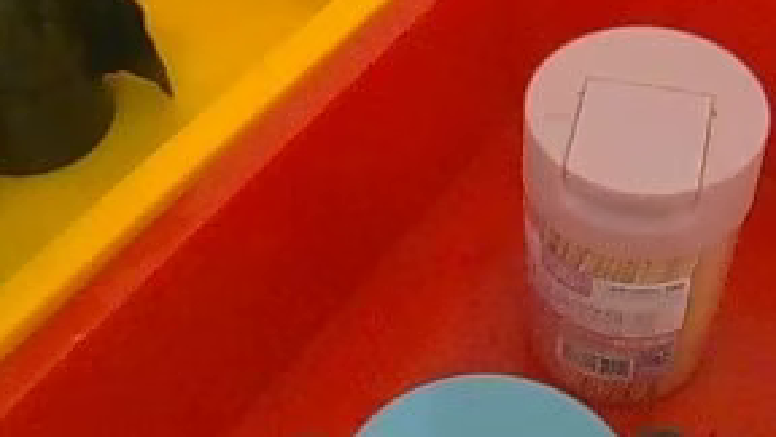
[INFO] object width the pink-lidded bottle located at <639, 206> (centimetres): 4.6
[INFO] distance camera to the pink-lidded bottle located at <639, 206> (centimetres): 20.4
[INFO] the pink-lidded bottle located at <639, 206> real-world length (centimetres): 8.7
